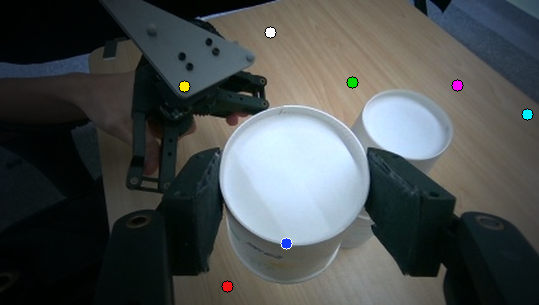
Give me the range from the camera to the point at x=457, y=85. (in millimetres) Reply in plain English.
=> The scene depth at the point at x=457, y=85 is 423 millimetres.
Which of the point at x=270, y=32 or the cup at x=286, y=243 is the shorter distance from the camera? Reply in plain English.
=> Measured from the camera, the closer of the point at x=270, y=32 and the cup at x=286, y=243 is the cup at x=286, y=243.
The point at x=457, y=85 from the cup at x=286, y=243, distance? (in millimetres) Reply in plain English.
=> From the point at x=457, y=85 to the cup at x=286, y=243 it is 465 millimetres.
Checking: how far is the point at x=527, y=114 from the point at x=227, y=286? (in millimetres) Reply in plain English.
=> The estimated distance from the point at x=227, y=286 to the point at x=527, y=114 is 464 millimetres.
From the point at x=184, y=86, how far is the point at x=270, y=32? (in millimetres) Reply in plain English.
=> The point at x=184, y=86 and the point at x=270, y=32 are 388 millimetres apart.
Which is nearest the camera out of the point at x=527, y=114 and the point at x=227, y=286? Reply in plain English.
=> Comparing the point at x=527, y=114 and the point at x=227, y=286, the smaller distance from the camera belongs to the point at x=227, y=286.
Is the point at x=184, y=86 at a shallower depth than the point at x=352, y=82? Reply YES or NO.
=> YES
